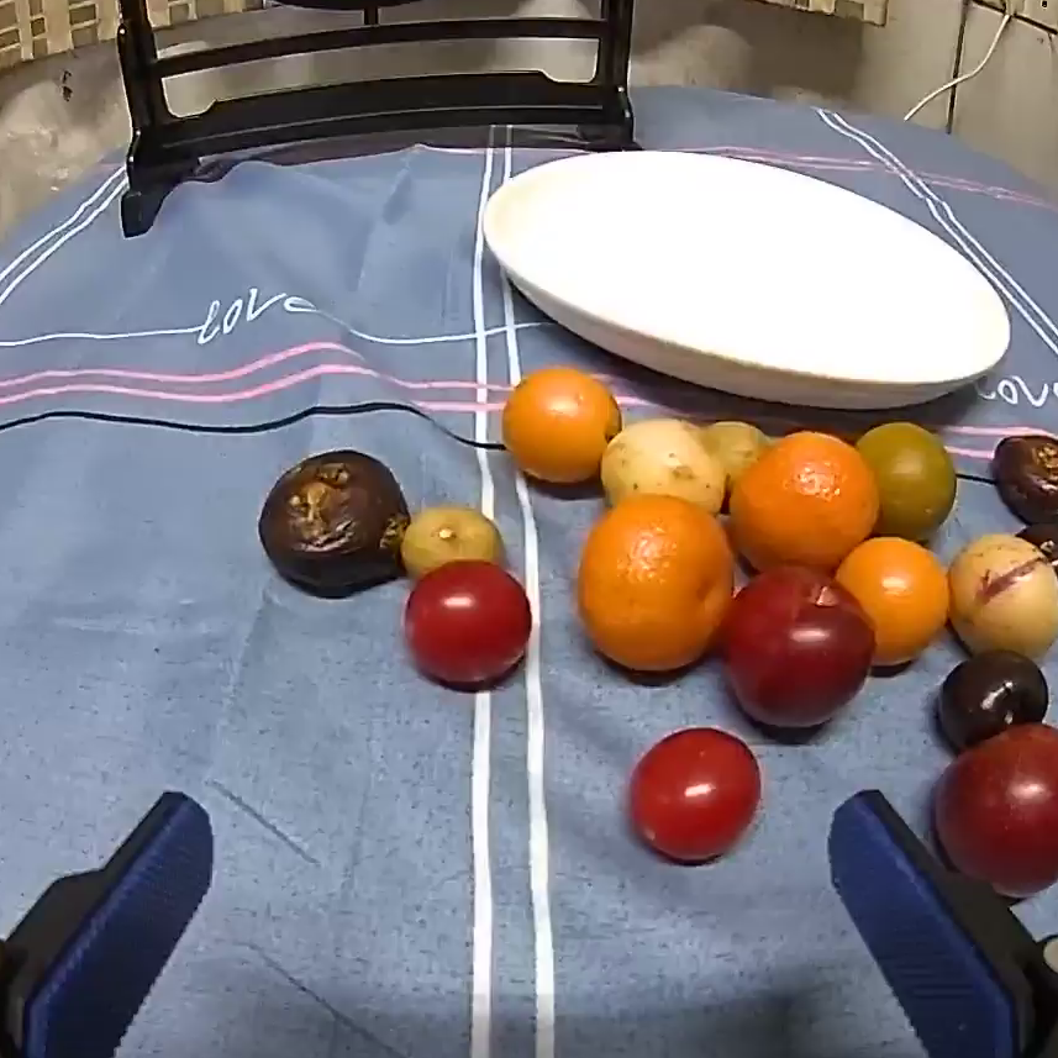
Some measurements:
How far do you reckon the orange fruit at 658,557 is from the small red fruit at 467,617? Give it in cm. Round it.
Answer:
5 centimeters
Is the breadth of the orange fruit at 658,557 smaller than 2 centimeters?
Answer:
no
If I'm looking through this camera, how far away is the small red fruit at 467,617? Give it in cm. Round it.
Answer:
18 centimeters
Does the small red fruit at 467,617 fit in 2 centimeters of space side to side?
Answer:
no
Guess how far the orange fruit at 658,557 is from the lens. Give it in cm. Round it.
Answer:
18 centimeters
